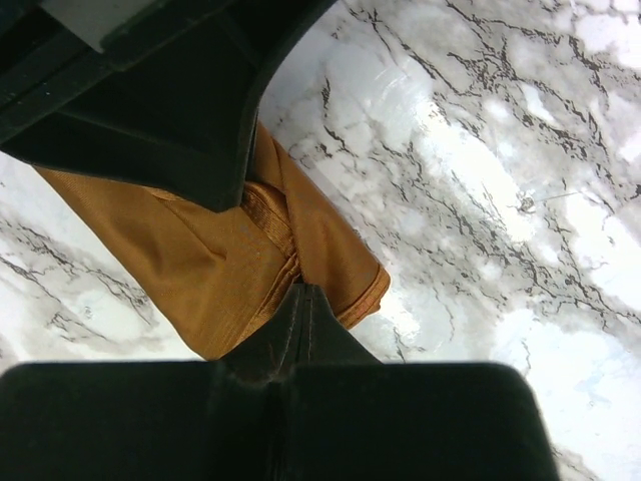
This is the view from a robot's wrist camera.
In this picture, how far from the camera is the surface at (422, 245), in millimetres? 168 mm.
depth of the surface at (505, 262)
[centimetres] 16.8 cm.
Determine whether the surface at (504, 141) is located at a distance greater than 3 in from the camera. Yep.
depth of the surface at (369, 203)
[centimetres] 16.3 cm.
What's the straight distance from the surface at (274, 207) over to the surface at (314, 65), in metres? 0.055 m.
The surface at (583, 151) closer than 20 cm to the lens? Yep.
